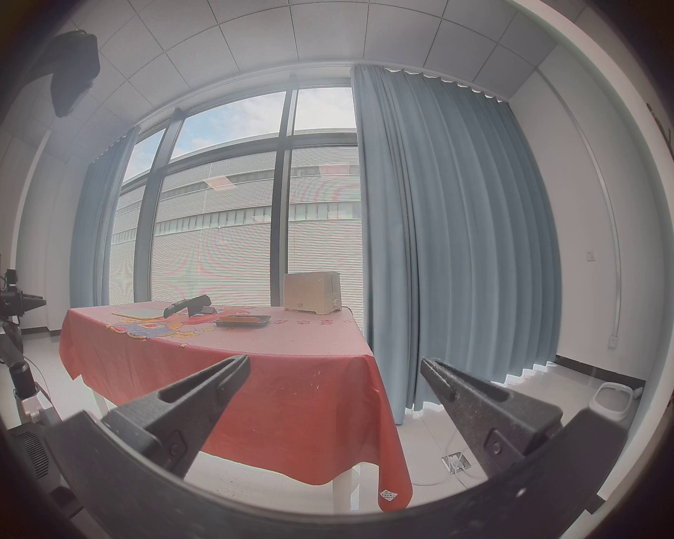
The camera is separated from the spot at (451, 190) by 1088 mm.
The camera is separated from the spot at (420, 195) by 1057 mm.
The camera is separated from the spot at (204, 243) by 1182 mm.
The camera is separated from the spot at (448, 387) by 69 mm.
The camera is separated from the spot at (262, 366) by 261 mm.
The camera is separated from the spot at (277, 388) by 254 mm.
